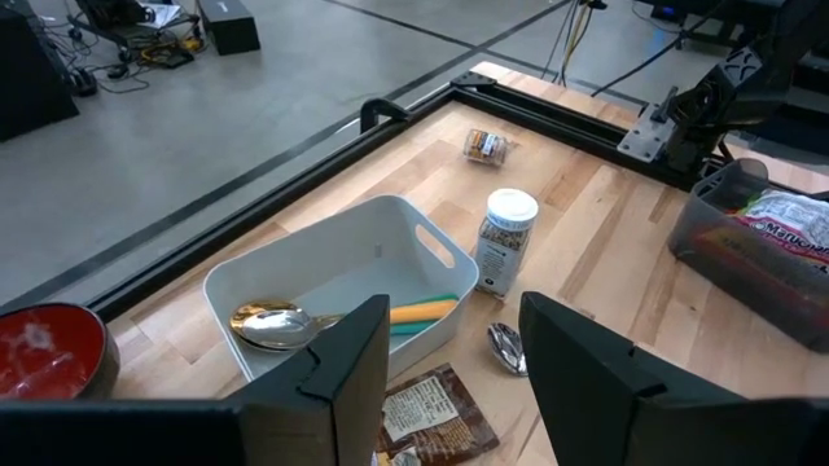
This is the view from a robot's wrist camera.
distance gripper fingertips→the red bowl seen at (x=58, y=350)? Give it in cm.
Around 36.6cm.
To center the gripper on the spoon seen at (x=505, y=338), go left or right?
Right.
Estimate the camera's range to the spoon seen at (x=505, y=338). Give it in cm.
Around 37.2cm.
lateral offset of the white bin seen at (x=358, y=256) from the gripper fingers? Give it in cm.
7.4cm to the left.
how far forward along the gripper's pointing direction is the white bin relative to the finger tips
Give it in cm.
Around 30.6cm.
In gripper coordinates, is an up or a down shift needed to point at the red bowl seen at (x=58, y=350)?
Down.
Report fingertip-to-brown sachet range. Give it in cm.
Around 25.4cm.
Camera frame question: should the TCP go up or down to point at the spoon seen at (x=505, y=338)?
Down.
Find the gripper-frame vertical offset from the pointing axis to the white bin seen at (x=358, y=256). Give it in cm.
11.3cm down.
